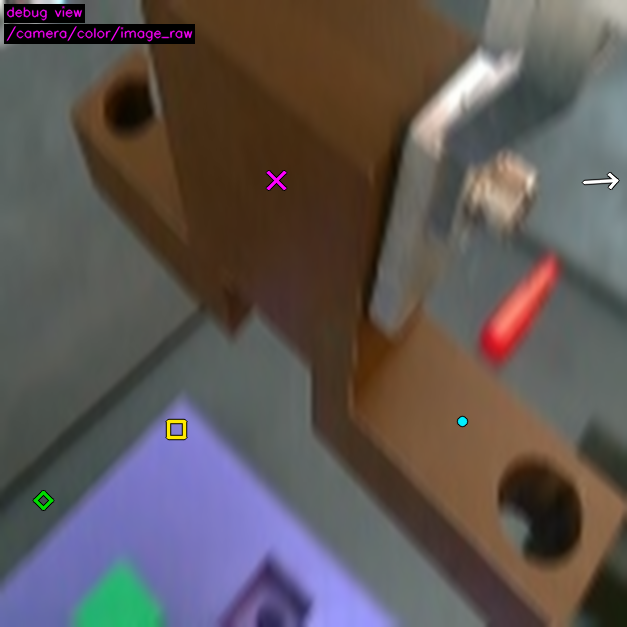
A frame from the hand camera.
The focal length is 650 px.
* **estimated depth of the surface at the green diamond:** 17.0 in
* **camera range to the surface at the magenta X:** 5.4 in
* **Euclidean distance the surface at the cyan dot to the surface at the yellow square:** 10.7 in
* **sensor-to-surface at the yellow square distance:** 16.3 in
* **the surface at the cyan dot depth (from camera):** 7.0 in
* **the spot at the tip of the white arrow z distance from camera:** 23.9 in
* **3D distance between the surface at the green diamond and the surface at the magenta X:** 14.4 in
